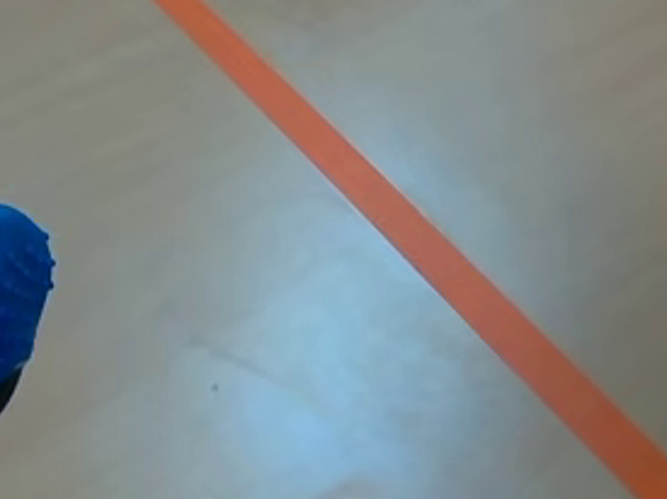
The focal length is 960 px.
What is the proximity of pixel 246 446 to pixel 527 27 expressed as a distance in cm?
24.0

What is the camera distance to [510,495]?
314mm

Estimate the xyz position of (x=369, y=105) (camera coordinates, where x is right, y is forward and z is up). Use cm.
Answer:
(1.6, 41.4, 6.3)

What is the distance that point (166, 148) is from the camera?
0.399m

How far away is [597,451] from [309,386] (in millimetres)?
101

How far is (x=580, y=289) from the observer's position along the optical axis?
0.360 metres

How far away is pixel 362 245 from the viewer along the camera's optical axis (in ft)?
1.217

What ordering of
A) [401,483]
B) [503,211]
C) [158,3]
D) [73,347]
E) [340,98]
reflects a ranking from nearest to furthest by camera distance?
[401,483], [73,347], [503,211], [340,98], [158,3]

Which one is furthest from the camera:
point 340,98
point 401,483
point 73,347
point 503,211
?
point 340,98

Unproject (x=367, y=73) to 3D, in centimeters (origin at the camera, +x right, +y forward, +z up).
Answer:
(1.5, 42.5, 7.9)

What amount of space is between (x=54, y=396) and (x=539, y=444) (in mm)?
167

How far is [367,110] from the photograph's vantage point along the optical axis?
0.412m

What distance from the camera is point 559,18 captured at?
1.465ft

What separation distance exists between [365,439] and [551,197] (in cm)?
12.9

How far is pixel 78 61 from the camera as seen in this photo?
42.9 centimetres

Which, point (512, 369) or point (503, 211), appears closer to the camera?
point (512, 369)

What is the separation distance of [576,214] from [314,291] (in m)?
0.110

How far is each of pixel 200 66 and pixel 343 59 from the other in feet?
0.212

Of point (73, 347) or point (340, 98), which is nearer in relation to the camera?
point (73, 347)

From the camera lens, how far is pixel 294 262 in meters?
0.366

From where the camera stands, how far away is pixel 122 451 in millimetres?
323

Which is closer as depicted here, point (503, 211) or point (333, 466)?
point (333, 466)

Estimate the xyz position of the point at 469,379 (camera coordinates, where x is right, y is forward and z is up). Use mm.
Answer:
(48, 338, -45)
